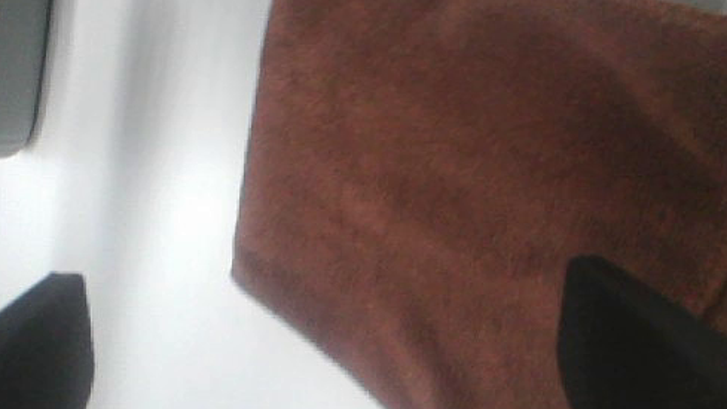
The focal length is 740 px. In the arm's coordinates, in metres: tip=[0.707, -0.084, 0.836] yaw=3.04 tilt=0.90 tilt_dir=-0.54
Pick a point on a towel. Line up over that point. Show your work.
Towel: at (494, 226)
Spot straight below the gripper: (509, 271)
Offset right in the image ≈ -0.005 m
Offset up in the image ≈ 0.010 m
Image right, in the arm's axes = (cos(yaw), sin(yaw)) = (cos(3.04), sin(3.04)) = (-0.995, 0.101)
Image up, in the arm's axes = (-sin(yaw), cos(yaw)) = (-0.101, -0.995)
Move = offset right · image right + offset up · image up = -0.005 · (-0.995, 0.101) + 0.010 · (-0.101, -0.995) = (0.004, -0.010) m
New position = tip + move = (0.707, -0.084) + (0.004, -0.010) = (0.711, -0.094) m
Length of the move = √(0.004² + (-0.010)²) = 0.011 m
Lined up already (within 0.02 m)? 0.011 < 0.02, so yes
